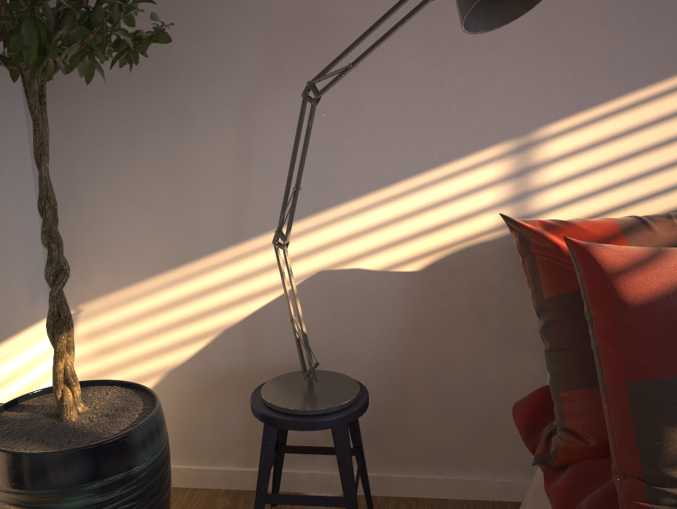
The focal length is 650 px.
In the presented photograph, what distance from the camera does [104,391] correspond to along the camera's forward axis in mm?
1739

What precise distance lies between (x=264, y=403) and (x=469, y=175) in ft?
2.90

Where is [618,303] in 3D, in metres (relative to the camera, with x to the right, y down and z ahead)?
(0.59, 0.10, 1.35)

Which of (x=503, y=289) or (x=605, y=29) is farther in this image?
(x=503, y=289)

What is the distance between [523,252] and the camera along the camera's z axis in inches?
68.6

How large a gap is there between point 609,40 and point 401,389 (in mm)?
1193

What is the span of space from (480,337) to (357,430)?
481 millimetres

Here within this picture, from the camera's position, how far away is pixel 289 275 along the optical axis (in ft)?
5.89

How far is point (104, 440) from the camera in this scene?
1.44 m

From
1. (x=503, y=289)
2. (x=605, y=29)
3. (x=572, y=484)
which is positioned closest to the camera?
(x=572, y=484)

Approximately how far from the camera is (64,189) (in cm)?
206

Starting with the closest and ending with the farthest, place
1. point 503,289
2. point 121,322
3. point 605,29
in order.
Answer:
1. point 605,29
2. point 503,289
3. point 121,322

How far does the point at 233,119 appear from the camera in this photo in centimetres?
196

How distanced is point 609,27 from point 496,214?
59 centimetres

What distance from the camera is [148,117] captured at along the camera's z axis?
1.98m

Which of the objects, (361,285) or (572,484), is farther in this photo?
(361,285)

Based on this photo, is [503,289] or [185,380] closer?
[503,289]

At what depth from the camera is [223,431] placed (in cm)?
218

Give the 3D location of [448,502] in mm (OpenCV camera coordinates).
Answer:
(363, 822, 2101)

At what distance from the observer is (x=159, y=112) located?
1.98m

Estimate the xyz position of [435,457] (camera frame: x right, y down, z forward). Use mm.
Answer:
(323, 673, 2112)

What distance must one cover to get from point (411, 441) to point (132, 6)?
1.50m

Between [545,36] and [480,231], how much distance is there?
57 centimetres
